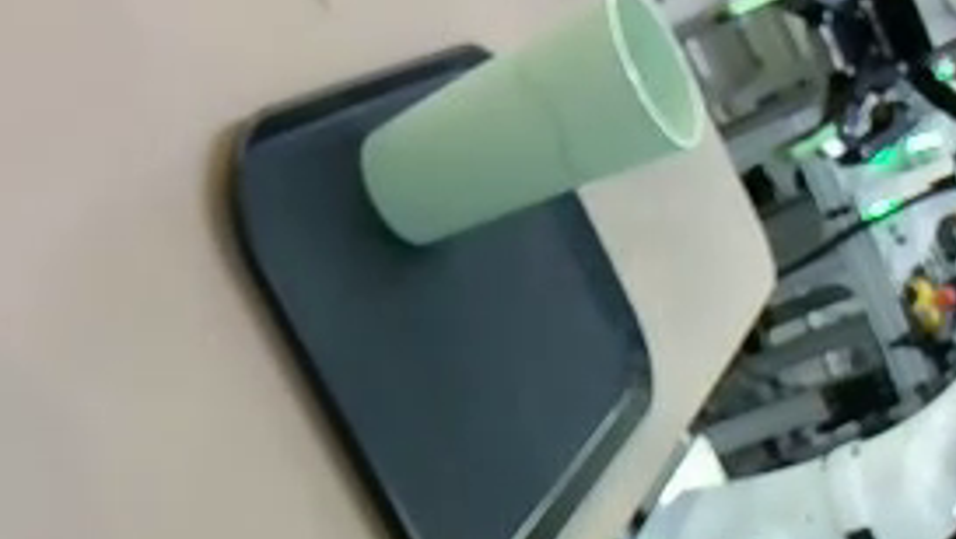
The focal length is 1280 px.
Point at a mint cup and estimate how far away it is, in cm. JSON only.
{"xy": [586, 103], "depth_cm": 57.0}
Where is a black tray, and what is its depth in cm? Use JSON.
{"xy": [478, 362], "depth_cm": 68.2}
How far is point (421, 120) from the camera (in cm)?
61.6
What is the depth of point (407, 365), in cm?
62.4
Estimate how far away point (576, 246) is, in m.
0.829
